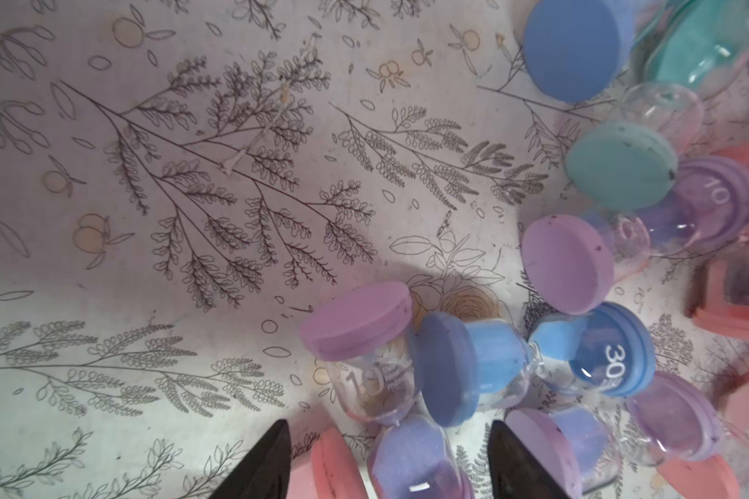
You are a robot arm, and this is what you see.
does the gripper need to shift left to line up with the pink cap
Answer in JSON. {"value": true}
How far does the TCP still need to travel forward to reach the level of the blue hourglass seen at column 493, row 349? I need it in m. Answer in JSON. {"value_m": 0.029}
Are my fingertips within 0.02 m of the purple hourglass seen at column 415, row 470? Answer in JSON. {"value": false}
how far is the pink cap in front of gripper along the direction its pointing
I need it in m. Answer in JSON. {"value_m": 0.008}
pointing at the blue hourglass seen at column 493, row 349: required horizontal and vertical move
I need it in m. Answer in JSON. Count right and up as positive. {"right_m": 0.041, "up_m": 0.005}
